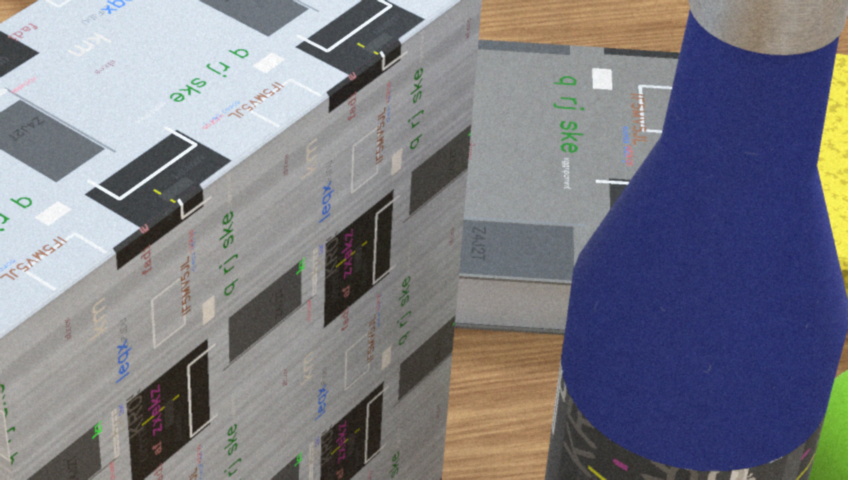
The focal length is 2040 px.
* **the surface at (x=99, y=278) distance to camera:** 36 centimetres.
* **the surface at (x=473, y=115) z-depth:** 67 centimetres.
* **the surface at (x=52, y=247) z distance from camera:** 36 centimetres.
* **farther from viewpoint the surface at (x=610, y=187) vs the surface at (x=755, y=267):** The surface at (x=610, y=187).
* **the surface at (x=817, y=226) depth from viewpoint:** 41 centimetres.
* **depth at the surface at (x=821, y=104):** 39 centimetres.
